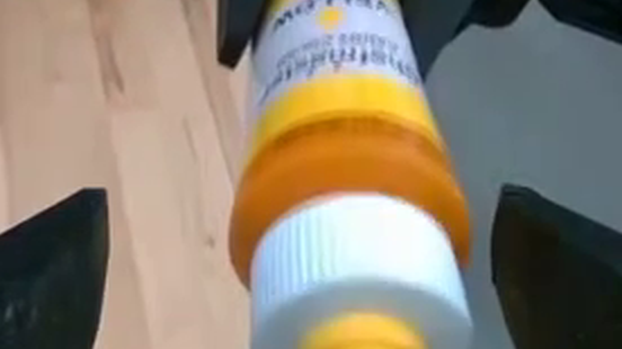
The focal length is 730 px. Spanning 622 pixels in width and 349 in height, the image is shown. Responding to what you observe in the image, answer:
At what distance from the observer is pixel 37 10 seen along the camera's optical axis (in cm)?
70.6

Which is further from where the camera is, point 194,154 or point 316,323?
point 194,154

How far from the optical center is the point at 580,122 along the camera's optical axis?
6.297 ft

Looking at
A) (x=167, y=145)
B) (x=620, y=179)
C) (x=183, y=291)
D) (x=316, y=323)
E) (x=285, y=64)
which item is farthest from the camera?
(x=620, y=179)

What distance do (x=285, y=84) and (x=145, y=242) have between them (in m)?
0.510

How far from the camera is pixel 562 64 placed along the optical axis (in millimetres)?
2023

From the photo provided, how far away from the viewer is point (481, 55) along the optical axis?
1979 mm

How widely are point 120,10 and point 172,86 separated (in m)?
0.112

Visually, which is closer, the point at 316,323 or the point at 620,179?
the point at 316,323

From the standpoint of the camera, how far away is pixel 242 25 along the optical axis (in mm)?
147

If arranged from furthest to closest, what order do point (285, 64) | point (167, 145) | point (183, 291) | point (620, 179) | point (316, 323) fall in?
point (620, 179), point (167, 145), point (183, 291), point (285, 64), point (316, 323)

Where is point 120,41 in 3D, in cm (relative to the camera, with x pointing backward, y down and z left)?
(-70.8, -13.3, 19.1)

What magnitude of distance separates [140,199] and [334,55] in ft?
1.729

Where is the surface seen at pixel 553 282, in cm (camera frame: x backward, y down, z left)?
(-9.4, 1.3, -2.9)

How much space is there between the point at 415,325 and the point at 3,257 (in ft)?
0.163

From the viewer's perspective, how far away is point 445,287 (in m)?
0.093

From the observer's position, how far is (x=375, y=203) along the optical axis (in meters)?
0.098

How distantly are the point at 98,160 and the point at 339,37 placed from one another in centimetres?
54.5

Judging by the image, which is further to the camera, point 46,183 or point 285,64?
point 46,183

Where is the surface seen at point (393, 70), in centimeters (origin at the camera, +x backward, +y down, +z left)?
(-12.0, -1.7, -1.3)

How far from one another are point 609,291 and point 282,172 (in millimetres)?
43

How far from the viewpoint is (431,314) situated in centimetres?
9.3

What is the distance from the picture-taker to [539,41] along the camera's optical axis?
6.733 ft
